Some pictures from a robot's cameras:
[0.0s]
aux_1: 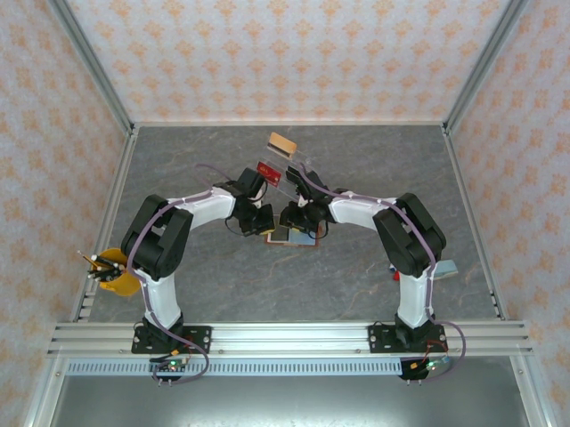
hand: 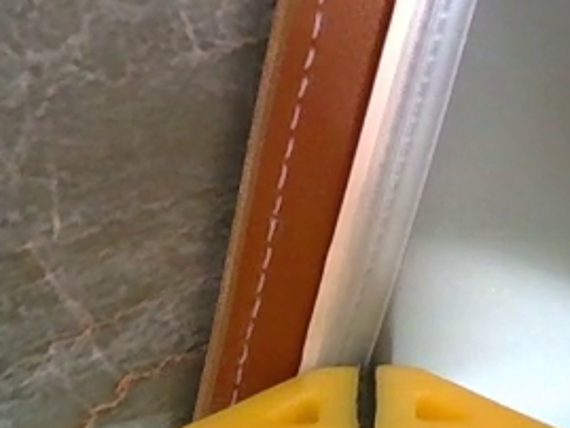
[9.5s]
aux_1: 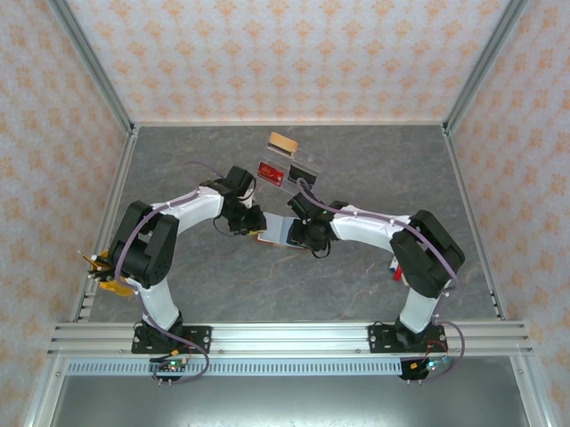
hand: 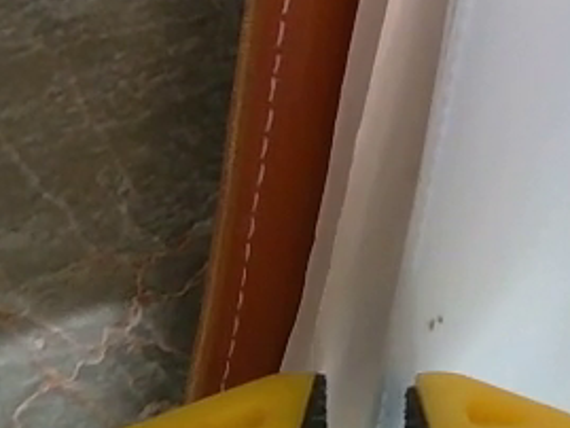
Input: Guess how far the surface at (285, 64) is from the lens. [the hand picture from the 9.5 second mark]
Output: I'd estimate 8.9 centimetres.
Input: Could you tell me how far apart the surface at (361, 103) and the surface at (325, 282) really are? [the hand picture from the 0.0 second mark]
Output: 2.0 centimetres or so.
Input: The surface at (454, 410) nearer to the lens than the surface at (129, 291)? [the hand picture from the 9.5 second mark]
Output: Yes.
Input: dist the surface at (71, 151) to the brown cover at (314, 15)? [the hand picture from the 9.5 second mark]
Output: roughly 3.1 centimetres
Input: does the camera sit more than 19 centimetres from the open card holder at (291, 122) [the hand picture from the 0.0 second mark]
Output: No.
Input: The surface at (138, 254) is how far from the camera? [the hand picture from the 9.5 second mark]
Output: The surface at (138, 254) sits about 10.5 centimetres away.
